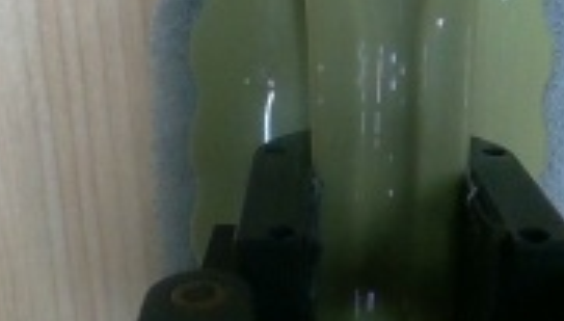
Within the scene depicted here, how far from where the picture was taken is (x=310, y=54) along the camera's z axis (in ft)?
0.295

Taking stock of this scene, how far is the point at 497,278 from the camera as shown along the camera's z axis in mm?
77

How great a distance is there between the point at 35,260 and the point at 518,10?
0.426ft

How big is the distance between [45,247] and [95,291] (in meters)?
0.018

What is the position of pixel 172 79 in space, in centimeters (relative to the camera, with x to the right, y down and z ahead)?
(-1.9, -1.4, 12.2)

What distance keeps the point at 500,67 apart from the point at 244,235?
0.181 feet

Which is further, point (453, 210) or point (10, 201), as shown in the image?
point (10, 201)

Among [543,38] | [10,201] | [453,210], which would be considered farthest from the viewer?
[10,201]

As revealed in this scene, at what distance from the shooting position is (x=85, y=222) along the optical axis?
17.7cm

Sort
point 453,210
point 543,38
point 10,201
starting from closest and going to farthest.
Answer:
point 453,210, point 543,38, point 10,201

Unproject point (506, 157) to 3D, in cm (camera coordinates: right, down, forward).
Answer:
(3.2, 0.0, 9.4)

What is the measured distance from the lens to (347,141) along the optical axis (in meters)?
0.089

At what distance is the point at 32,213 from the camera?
0.171m

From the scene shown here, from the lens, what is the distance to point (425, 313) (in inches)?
3.58

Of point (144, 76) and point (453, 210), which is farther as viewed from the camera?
point (144, 76)

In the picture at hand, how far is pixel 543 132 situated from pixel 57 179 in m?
0.116

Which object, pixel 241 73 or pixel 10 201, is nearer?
pixel 241 73

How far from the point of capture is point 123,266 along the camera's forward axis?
0.183 metres

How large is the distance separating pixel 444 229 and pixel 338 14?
0.104 ft

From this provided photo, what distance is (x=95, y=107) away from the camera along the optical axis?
0.566 ft

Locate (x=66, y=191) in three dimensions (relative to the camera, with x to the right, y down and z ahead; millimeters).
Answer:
(-54, 8, 174)

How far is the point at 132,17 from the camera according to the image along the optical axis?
0.172m

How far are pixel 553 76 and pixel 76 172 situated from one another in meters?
0.115
